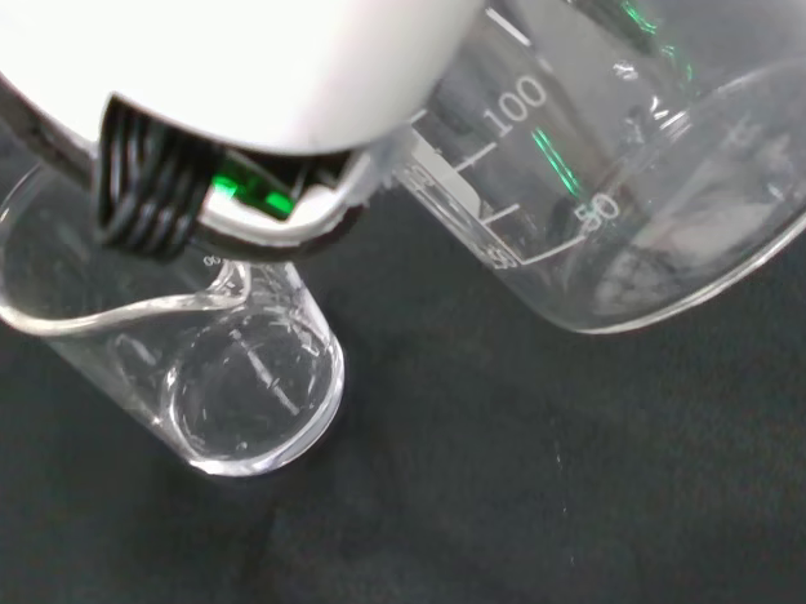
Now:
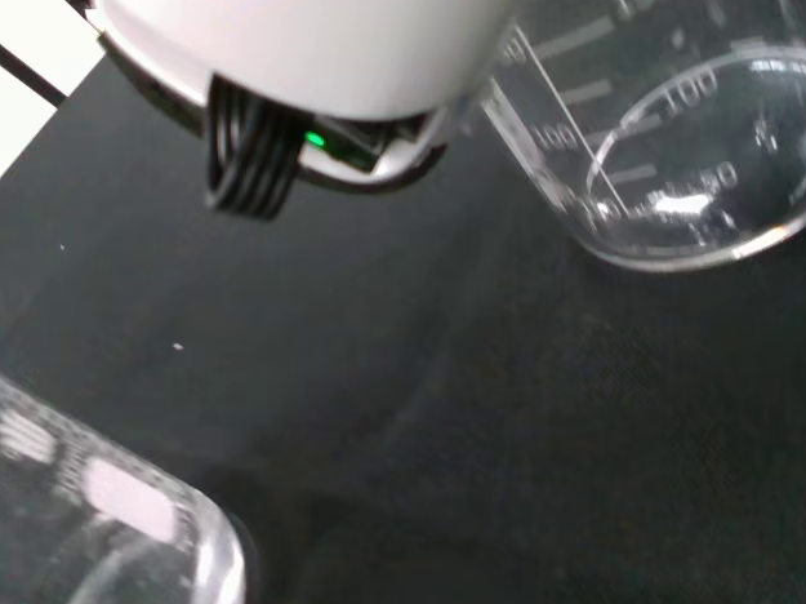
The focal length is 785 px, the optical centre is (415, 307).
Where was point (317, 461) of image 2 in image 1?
[386, 312]
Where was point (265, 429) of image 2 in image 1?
[341, 281]
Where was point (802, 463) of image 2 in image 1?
[666, 374]
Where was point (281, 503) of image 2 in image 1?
[360, 331]
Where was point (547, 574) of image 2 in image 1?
[534, 400]
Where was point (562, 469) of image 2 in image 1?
[548, 351]
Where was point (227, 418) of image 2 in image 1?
[306, 266]
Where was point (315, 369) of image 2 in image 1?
[379, 251]
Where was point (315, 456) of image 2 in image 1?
[383, 308]
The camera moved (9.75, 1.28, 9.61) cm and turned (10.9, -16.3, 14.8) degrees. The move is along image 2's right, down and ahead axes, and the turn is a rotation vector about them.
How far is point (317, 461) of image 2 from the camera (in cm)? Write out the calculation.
Match in image 1: (386, 312)
Lens distortion: small
Without the rotation = (386, 312) rotated by (-10.9, 16.3, -14.8) degrees = (636, 443)
Disparity in x = 636 − 317 = 319 px
Pixels from centre = 636 − 415 = 221 px
Depth = (focal length × move right − pixels from centre × move ahead) / disparity = (785 × 9.75 − 221 × 9.61) / 319 = (7653.75 − 2123.81) / 319 = 5529.94 / 319 = 17.3 cm
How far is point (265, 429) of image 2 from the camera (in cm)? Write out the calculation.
Match in image 1: (341, 281)
Lens distortion: small
Without the rotation = (341, 281) rotated by (-10.9, 16.3, -14.8) degrees = (581, 422)
Disparity in x = 581 − 265 = 316 px
Pixels from centre = 581 − 415 = 166 px
Depth = (focal length × move right − pixels from centre × move ahead) / disparity = (785 × 9.75 − 166 × 9.61) / 316 = (7653.75 − 1595.26) / 316 = 6058.49 / 316 = 19.2 cm
